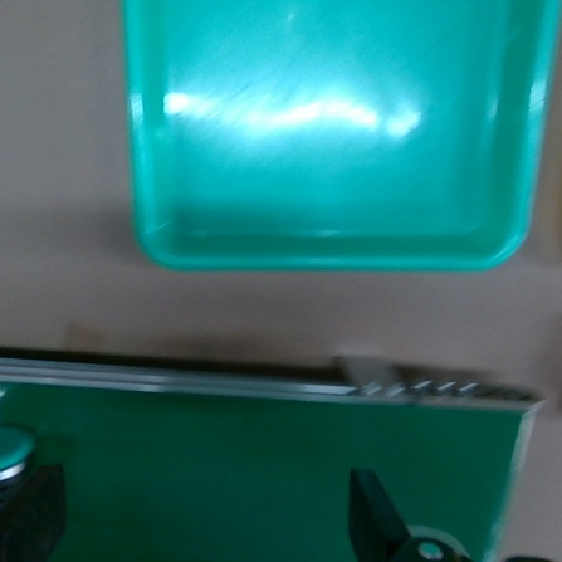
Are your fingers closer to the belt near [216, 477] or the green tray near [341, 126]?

the belt

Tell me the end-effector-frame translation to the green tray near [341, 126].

7.7 cm right, then 15.7 cm up, then 17.3 cm forward

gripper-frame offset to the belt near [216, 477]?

0.5 cm left, then 6.9 cm down, then 14.1 cm forward

